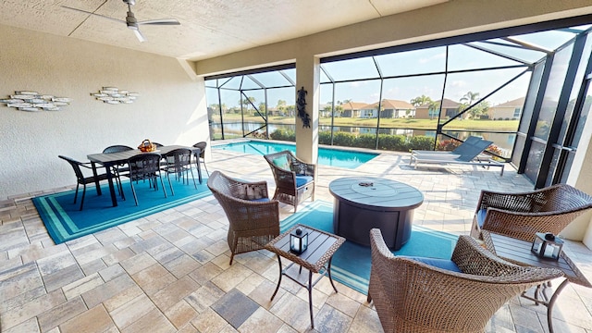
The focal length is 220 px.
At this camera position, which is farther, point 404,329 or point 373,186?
point 373,186

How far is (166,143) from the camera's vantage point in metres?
6.08

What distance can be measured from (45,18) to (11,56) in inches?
49.5

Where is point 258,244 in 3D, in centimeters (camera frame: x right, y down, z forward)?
(-40, 84, 237)

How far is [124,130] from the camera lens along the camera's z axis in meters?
5.26

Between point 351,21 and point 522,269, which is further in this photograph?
point 351,21

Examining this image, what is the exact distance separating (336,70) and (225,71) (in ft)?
14.7

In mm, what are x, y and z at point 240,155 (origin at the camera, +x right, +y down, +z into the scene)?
(-2046, -395, 8203)

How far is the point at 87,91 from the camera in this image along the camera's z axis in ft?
15.3

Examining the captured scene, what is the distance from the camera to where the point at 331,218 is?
3283 mm

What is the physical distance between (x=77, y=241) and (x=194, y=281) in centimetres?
187

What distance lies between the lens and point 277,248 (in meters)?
1.73

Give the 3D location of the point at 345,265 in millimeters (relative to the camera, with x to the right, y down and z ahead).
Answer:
(508, 1021, 2266)

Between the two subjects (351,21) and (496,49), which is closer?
(351,21)

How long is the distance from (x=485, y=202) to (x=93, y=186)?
6.84 meters

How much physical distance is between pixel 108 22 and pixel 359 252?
5068mm

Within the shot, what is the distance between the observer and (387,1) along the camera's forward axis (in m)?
2.87

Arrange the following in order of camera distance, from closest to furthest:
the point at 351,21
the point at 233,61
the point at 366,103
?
the point at 351,21, the point at 233,61, the point at 366,103

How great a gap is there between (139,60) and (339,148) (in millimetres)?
7425

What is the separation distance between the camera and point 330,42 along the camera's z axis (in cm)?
391

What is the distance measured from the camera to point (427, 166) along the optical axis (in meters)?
6.59

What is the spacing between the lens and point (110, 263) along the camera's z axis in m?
2.34

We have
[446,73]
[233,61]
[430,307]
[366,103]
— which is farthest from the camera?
[366,103]
